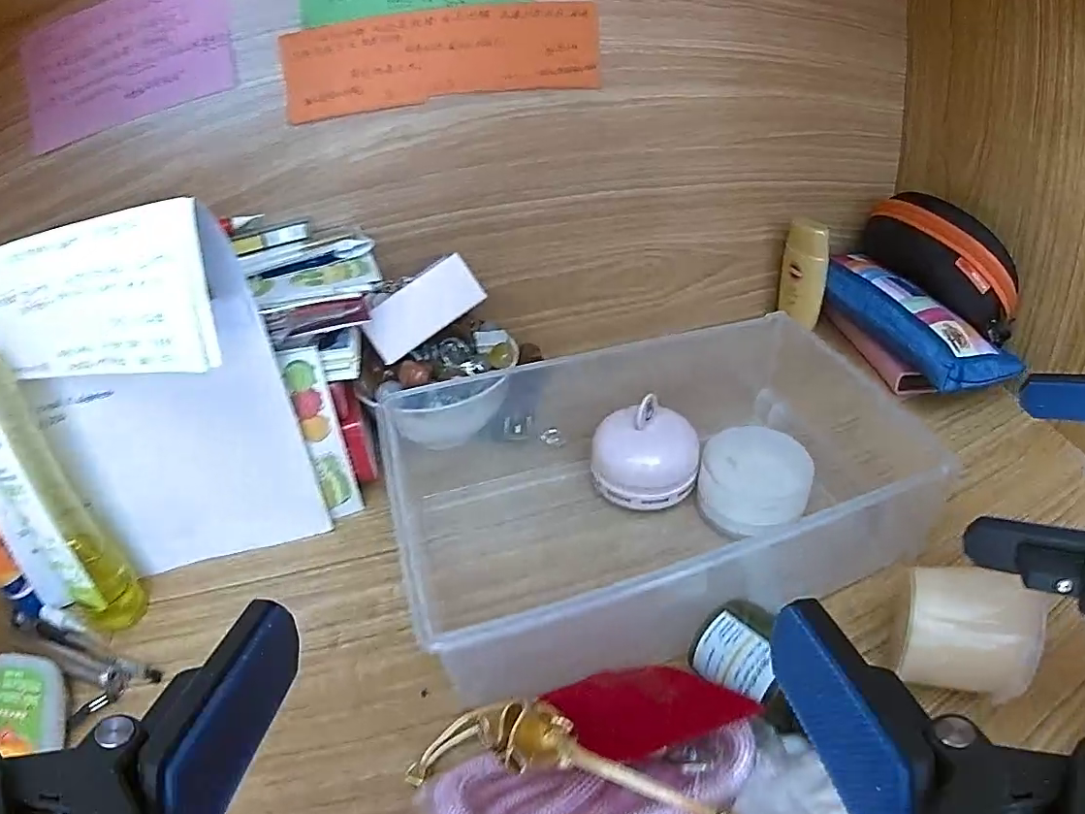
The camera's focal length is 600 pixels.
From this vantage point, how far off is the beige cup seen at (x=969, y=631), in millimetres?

Around 191 millimetres.

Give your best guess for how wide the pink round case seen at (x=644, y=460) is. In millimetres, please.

It's about 60 millimetres across.

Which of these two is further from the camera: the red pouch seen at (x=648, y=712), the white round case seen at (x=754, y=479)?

The white round case, it's more distant.

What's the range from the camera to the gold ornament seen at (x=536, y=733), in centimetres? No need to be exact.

That's 17 centimetres.

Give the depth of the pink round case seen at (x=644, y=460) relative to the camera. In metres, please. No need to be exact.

It's 0.32 metres away.

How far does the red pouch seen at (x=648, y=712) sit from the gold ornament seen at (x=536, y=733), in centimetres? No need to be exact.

About 4 centimetres apart.

